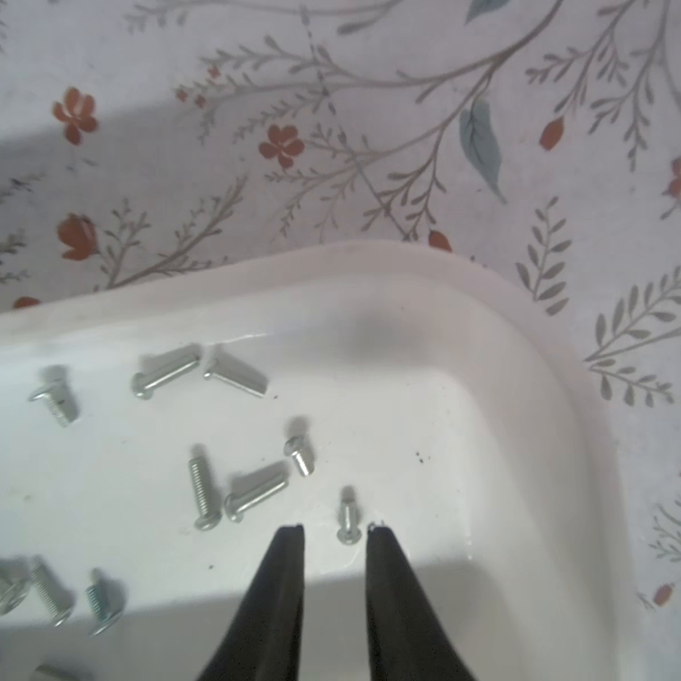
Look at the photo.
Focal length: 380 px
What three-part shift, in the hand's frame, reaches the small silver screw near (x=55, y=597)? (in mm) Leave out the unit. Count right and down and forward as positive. [-110, 66, 27]
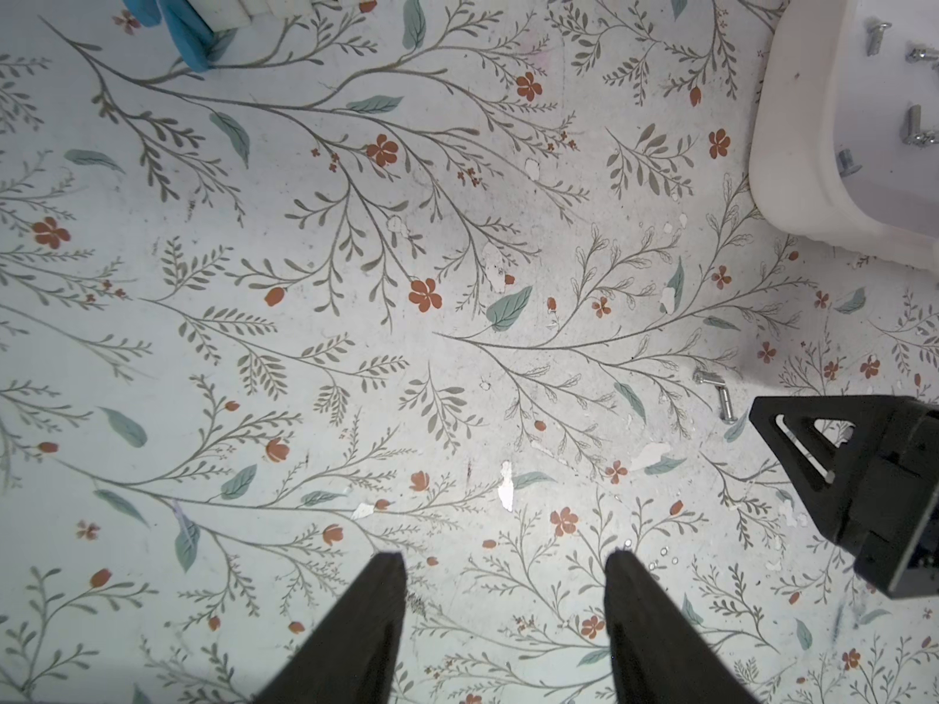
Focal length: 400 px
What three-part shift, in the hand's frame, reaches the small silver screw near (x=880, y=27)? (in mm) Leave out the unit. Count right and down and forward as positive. [236, -146, 249]
